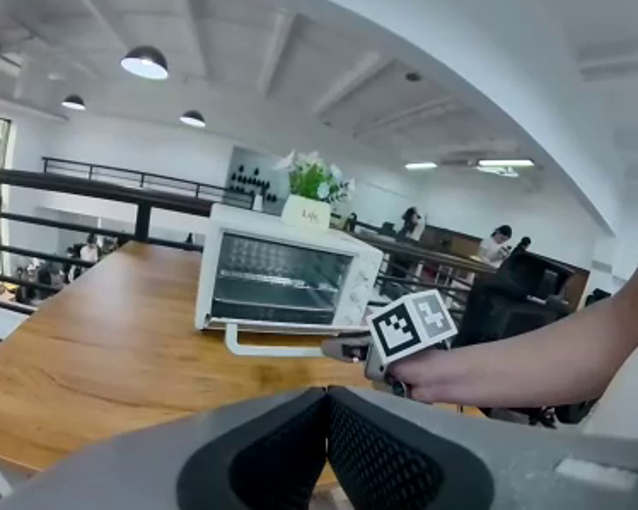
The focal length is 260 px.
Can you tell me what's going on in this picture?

A hand-held gripper device with a black-and-white marker cube is at the handle of a white toaster oven on a wooden table, with a railing and people in the large room behind.

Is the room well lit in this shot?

Yes, the room is bright, though the image looks a bit soft.

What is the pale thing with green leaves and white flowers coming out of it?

It is a flower pot holding a plant with white flowers.

Not the pixel distance, the real one: how far is the point at (255,289) from the point at (461,198)? Reply in plain English.

In the real scene, the point at (255,289) and the point at (461,198) are separated by 6.6 metres, point to point.

Determine whether the oven @ (287,277) is positioned at a distance of less than 0.87 metres from the camera. Return a boolean.

true

Do you think the point at (384,19) or the point at (444,99) is closer to the camera? Reply in plain English.

In the comparison between the point at (384,19) and the point at (444,99), the closer to the camera is the point at (384,19).

What distance separates the point at (444,99) from the oven @ (287,277)? Reply in plain English.

A straight line from the point at (444,99) to the oven @ (287,277) would be 4.6 metres long.

